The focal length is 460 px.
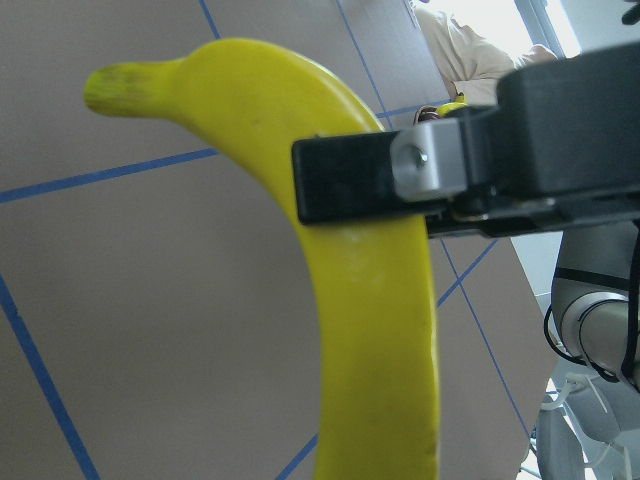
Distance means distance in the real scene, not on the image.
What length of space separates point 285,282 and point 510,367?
2.343 feet

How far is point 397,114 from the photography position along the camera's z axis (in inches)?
40.82

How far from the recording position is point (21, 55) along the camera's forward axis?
0.466 m

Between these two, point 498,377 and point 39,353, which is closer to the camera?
point 39,353

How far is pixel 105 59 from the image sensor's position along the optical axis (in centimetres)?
53.6

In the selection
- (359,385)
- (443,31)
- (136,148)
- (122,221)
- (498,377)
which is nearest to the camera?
(359,385)

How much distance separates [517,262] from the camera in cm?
132.6

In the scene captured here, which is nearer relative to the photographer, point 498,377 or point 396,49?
point 498,377

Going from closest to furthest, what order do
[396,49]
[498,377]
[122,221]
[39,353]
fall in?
[39,353] < [122,221] < [498,377] < [396,49]

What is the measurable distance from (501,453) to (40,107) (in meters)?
0.991

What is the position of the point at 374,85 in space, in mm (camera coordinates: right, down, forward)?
(117, -336, 997)

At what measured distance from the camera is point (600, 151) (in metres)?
0.095

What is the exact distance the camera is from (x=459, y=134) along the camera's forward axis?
113 millimetres

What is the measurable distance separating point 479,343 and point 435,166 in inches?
38.92

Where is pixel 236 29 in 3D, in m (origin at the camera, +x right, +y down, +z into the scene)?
(-0.130, -0.330, 0.720)

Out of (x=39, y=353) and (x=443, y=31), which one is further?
(x=443, y=31)

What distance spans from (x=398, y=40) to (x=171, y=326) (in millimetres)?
950

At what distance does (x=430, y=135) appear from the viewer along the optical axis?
11.3cm

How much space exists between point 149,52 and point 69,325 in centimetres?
35.2

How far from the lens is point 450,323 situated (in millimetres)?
945

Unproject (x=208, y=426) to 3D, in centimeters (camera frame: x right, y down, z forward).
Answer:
(-12.1, 20.0, 50.1)

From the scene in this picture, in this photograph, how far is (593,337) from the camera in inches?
21.04

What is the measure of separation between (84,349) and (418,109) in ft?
3.047
